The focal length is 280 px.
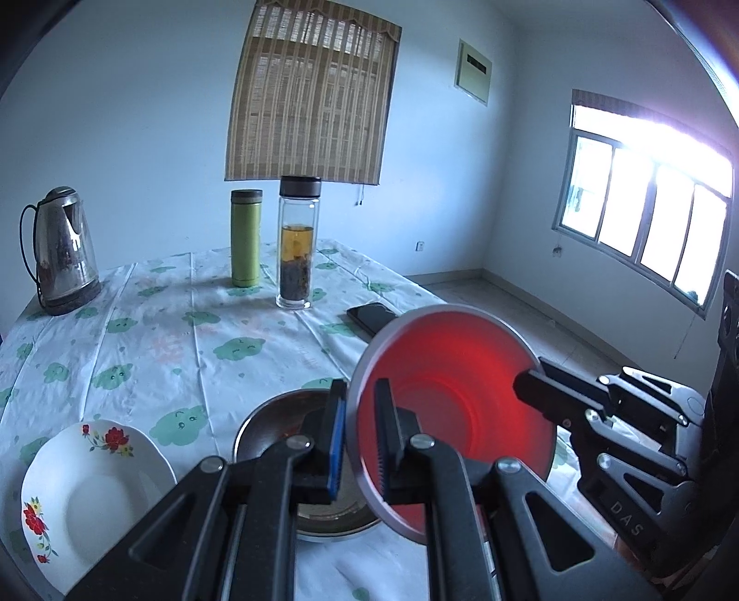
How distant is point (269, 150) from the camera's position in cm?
154.1

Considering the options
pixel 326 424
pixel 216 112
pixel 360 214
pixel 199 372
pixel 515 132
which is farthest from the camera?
pixel 515 132

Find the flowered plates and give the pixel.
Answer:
[92, 499]

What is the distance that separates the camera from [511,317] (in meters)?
2.492

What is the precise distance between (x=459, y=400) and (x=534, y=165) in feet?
11.452

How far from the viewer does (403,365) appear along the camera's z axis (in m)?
0.153

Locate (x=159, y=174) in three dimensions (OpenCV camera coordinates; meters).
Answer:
(-1.191, -0.836, 1.197)

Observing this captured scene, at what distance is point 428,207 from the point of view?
2.443 meters

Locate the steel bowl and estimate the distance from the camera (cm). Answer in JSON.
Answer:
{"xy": [272, 429], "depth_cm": 20.6}

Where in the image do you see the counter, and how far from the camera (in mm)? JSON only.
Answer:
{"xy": [151, 332], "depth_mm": 344}

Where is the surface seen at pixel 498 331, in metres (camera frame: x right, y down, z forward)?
(0.076, 0.008, 0.143)

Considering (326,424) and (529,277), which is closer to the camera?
(326,424)

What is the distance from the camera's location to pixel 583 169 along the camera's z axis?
2.040m

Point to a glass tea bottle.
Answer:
(298, 244)

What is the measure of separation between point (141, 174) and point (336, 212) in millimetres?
1408

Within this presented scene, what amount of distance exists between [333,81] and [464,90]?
4.601ft

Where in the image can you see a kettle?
(62, 249)

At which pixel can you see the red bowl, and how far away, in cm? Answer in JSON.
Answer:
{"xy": [455, 397], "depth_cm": 16.1}

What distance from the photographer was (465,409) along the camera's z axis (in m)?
0.160

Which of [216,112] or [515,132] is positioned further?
[515,132]

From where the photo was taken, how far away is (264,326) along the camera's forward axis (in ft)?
1.338

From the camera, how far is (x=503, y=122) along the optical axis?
239.0cm

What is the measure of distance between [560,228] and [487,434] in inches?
128.30
